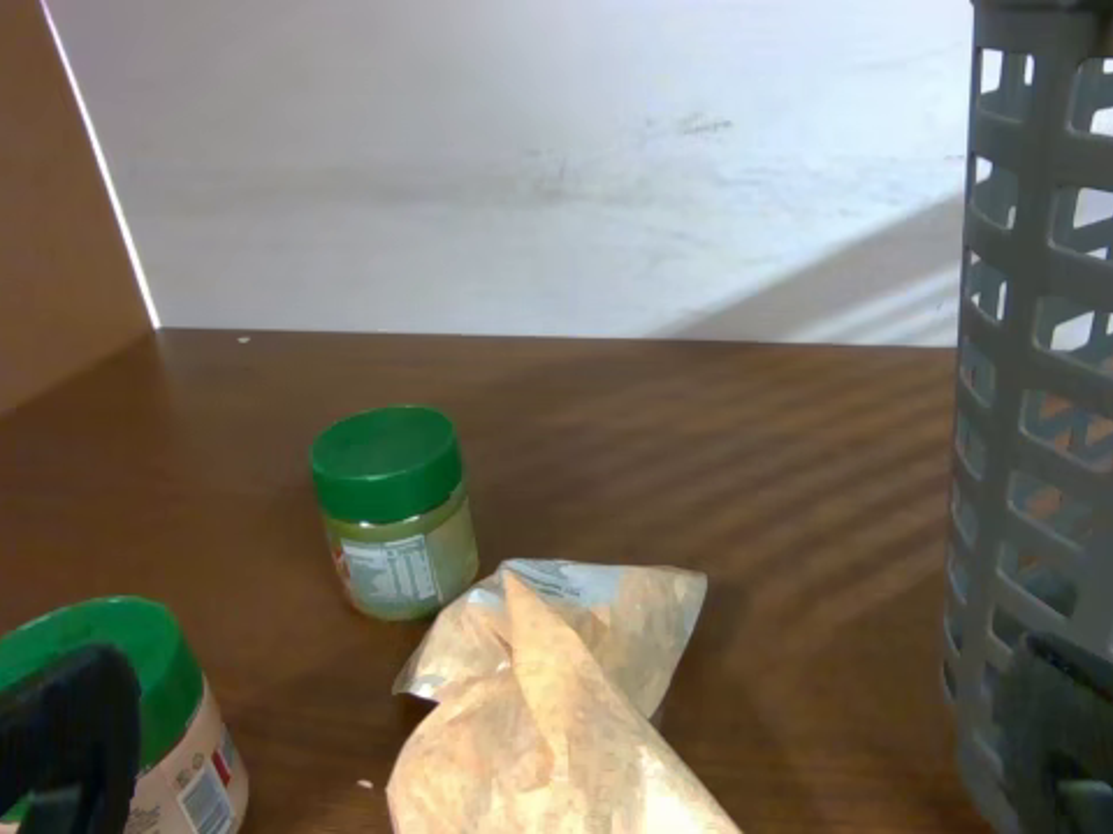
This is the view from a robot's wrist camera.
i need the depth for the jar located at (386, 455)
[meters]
Approximately 0.326 meters.
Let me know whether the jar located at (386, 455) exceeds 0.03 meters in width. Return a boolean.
True
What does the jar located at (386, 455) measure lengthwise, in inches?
Around 3.8 inches long.
